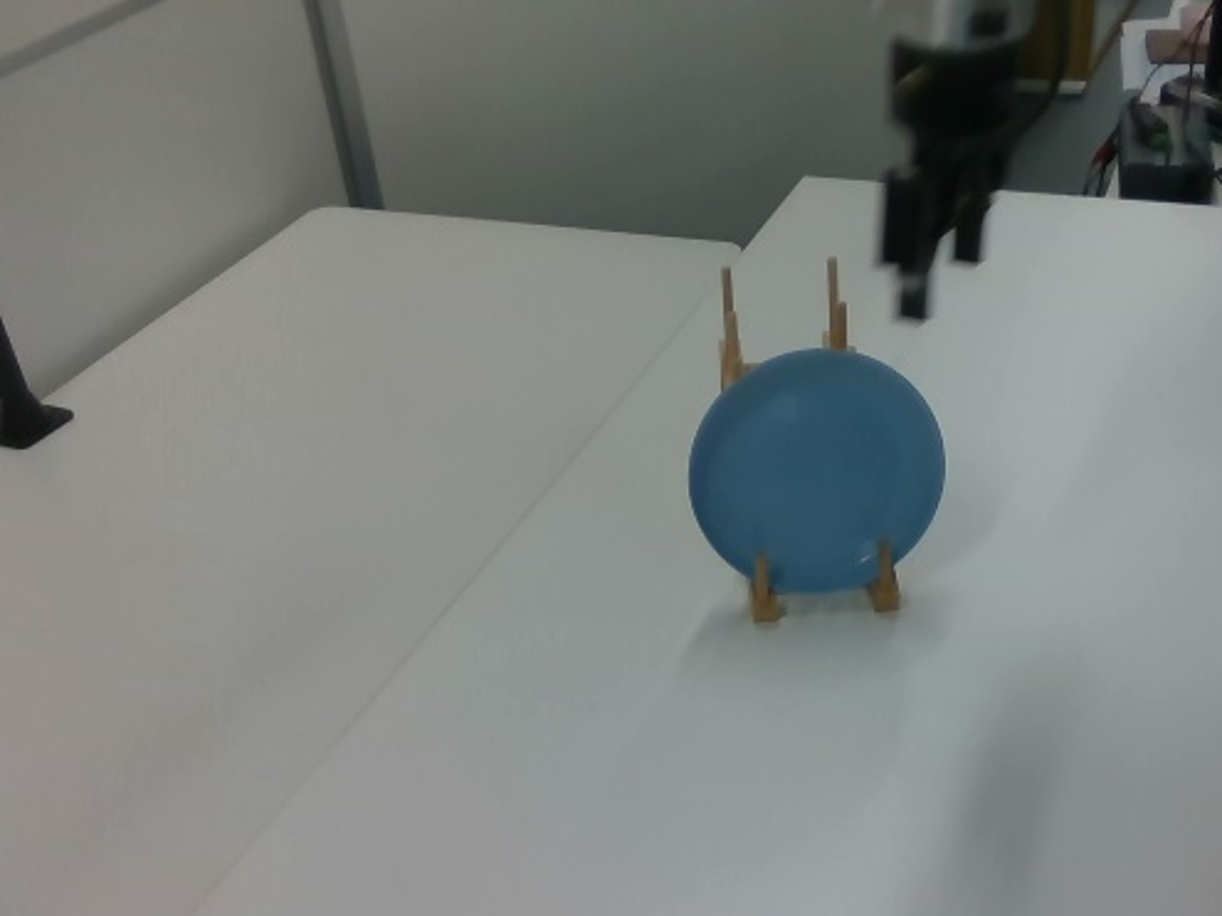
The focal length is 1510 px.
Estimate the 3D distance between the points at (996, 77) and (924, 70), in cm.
4.2
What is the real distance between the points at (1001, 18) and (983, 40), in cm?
1.5
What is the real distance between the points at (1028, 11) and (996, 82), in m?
0.042
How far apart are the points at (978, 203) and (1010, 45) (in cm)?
12.5
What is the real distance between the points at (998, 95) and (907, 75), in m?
0.054
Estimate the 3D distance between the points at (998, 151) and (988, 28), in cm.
14.8
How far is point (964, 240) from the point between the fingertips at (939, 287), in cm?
4.6
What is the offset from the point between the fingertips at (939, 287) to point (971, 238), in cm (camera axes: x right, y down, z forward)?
2.4, -3.6, 1.8
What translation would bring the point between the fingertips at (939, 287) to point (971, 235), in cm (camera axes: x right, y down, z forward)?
2.4, -3.8, 1.7
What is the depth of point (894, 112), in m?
0.904
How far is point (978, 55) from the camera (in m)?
0.880
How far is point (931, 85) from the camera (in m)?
0.872
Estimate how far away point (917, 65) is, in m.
0.871
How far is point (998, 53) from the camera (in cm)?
87.4
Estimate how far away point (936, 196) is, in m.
0.914
